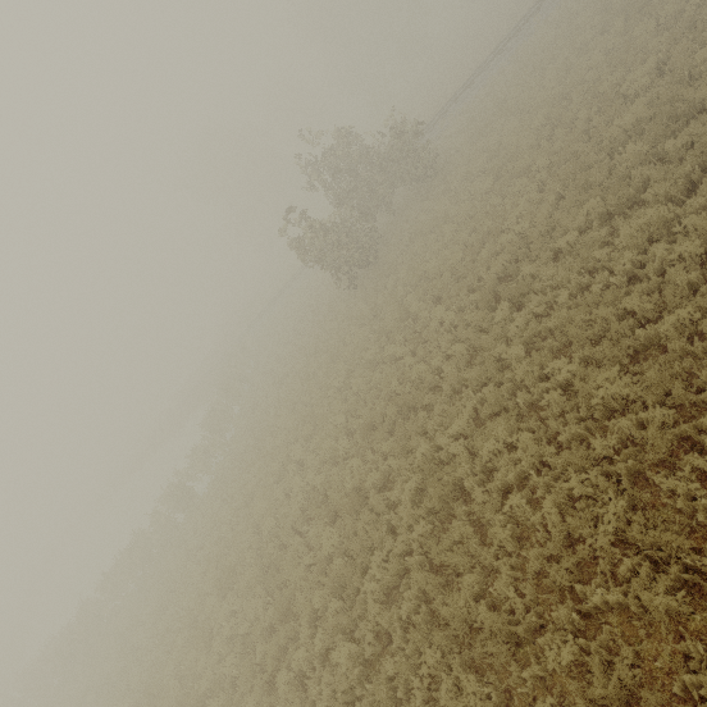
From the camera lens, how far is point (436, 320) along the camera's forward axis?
46.3 feet

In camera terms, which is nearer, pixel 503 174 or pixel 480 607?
pixel 480 607

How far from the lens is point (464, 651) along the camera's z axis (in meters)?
7.13

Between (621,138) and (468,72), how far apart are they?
27378 mm

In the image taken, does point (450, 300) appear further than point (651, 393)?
Yes

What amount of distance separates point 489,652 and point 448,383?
6.62m

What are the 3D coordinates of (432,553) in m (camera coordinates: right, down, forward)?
(1.57, 4.06, 8.14)

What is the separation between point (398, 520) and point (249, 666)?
19.3ft

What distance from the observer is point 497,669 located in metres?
6.55

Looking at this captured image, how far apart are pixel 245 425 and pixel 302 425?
882 centimetres

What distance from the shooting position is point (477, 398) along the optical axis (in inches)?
418

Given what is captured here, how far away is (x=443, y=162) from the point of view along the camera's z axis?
2599 centimetres

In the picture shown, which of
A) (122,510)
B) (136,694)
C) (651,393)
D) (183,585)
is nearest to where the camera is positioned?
(651,393)

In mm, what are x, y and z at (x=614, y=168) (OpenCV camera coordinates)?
(7496, -5307, 12594)

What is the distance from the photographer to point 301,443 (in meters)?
17.2

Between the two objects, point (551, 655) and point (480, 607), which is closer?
point (551, 655)

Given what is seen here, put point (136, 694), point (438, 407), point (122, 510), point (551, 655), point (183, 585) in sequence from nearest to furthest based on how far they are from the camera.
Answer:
point (551, 655) < point (438, 407) < point (136, 694) < point (183, 585) < point (122, 510)

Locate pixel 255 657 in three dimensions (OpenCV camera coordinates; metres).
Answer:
(-2.84, 8.78, 11.21)

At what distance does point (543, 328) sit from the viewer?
10433 millimetres

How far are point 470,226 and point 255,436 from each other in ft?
48.2
